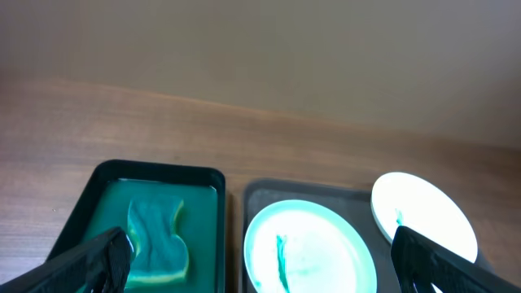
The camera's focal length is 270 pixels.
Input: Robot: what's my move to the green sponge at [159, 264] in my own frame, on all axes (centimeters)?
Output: 11 centimetres to the left, 18 centimetres down and 14 centimetres forward
